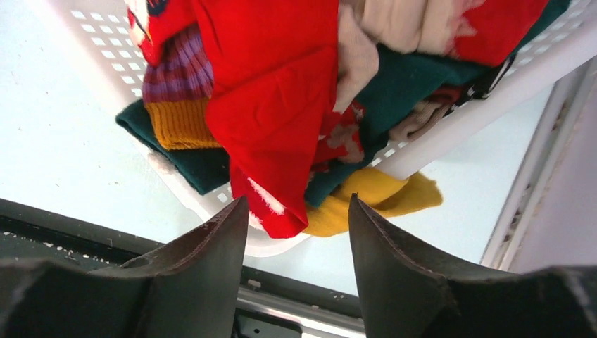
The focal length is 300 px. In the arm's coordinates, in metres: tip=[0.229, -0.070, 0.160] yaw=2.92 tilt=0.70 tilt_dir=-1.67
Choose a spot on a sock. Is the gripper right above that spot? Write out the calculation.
Sock: pixel (396, 197)
Going straight down, the gripper lands at: (302, 190)
Error right in the picture ≈ 0.060 m
Error up in the picture ≈ -0.012 m
Picture right, in the arm's axes = (cos(yaw), sin(yaw)) = (cos(2.92), sin(2.92)) = (-0.976, 0.220)
Picture up, in the arm's axes = (-sin(yaw), cos(yaw)) = (-0.220, -0.976)
Move = error right × picture right + error up × picture up = 0.060 × (-0.976, 0.220) + (-0.012) × (-0.220, -0.976) = (-0.056, 0.025) m
New position = tip + move = (0.229, -0.070) + (-0.056, 0.025) = (0.173, -0.045) m
Length of the move = √((-0.056)² + 0.025²) = 0.061 m
Lined up (within 0.02 m)? 0.061 ≥ 0.02, so no
